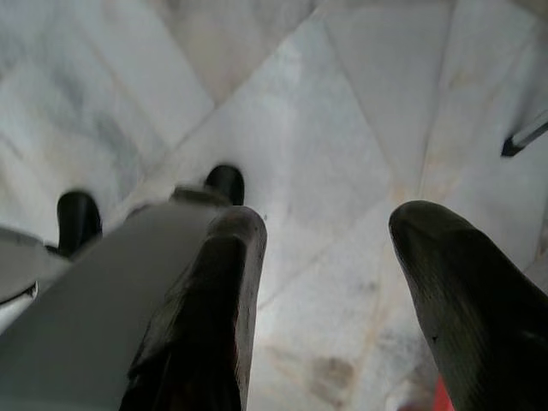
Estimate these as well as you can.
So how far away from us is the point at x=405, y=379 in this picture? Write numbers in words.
seventy-five centimetres
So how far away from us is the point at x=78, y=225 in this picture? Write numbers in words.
sixty-one centimetres
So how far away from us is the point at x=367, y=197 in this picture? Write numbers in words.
sixty-six centimetres
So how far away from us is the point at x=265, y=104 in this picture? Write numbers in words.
sixty-one centimetres
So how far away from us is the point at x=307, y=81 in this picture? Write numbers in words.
sixty centimetres
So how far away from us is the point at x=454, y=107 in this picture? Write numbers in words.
sixty-three centimetres
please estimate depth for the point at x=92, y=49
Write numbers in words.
fifty-seven centimetres
